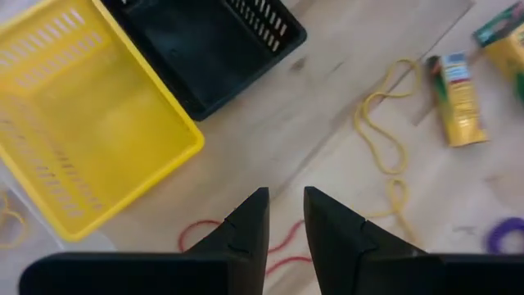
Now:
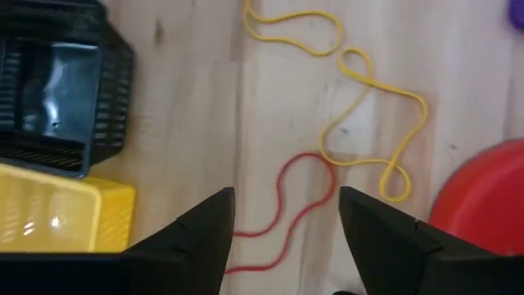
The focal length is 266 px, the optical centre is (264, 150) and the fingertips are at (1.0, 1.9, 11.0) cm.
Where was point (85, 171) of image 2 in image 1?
[200, 118]
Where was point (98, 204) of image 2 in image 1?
[194, 146]
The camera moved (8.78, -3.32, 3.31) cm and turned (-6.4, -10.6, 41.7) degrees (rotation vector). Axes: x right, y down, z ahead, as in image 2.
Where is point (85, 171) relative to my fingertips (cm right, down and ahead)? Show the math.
Same point in image 1: (200, 118)
Lens distortion: small
Without the rotation = (200, 118) rotated by (6.4, 10.6, -41.7) degrees = (231, 124)
Parallax in x = 231 - 85 = 146 px
Pixels from centre = 231 - 264 = -33 px
Depth = (focal length * move right - pixels from centre * move ahead) / parallax = (266 * 8.78 - (-33) * 3.31) / 146 = (2335.48 - (-109.23)) / 146 = 2444.71 / 146 = 16.7 cm
Right of the camera = (x - centre x) * depth / focal length = (85 - 264) * 16.7 / 266 = -11.2 cm
Down from the camera = (y - centre y) * depth / focal length = (171 - 150) * 16.7 / 266 = 1.3 cm
Offset = (right, down, depth) - fingertips = (-11.2, 1.3, 16.7) - (1.0, 1.9, 11.0) = (-12.2, -0.6, 5.7) cm
Would the fingertips close on that exact spot? no
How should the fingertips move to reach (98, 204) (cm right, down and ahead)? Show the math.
Same point in image 1: (194, 146)
Lens distortion: small
Without the rotation = (194, 146) rotated by (6.4, 10.6, -41.7) degrees = (245, 149)
Parallax in x = 245 - 98 = 147 px
Pixels from centre = 245 - 264 = -19 px
Depth = (focal length * move right - pixels from centre * move ahead) / parallax = (266 * 8.78 - (-19) * 3.31) / 147 = (2335.48 - (-62.89)) / 147 = 2398.37 / 147 = 16.3 cm
Right of the camera ~ -10.3 cm
Down from the camera ~ 3.4 cm
Offset = (right, down, depth) - fingertips = (-10.3, 3.4, 16.3) - (1.0, 1.9, 11.0) = (-11.3, 1.5, 5.3) cm
Would the fingertips close on that exact spot? no
